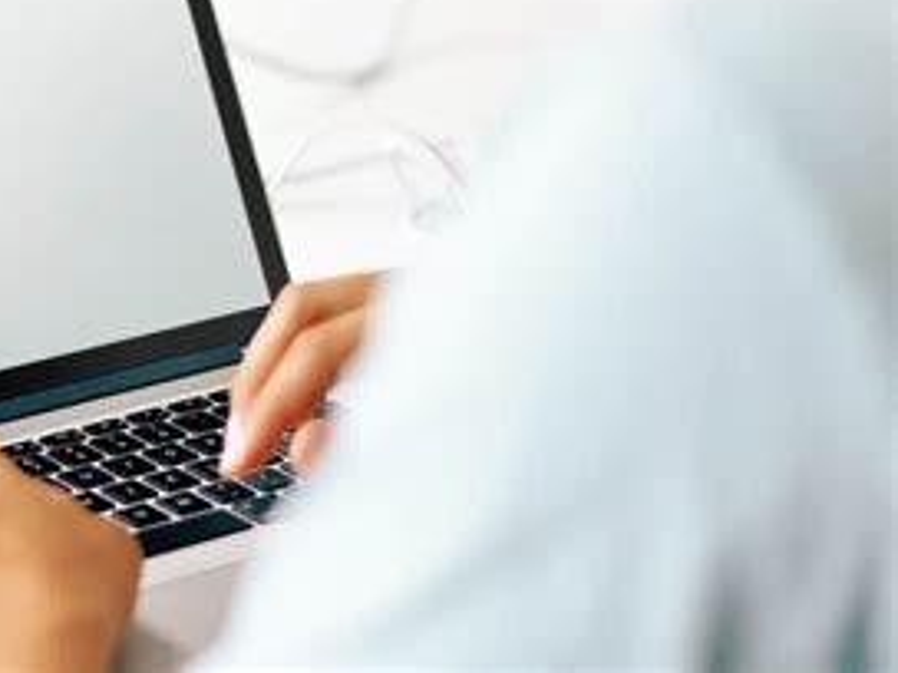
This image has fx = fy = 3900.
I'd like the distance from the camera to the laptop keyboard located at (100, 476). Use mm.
1326 millimetres
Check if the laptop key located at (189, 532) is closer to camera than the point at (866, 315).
Nope
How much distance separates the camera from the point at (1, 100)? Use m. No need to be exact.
1.44 metres
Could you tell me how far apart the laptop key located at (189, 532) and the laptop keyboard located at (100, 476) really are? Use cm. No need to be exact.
5 centimetres
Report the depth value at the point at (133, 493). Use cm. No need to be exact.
131 centimetres
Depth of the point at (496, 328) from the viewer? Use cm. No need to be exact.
89 centimetres
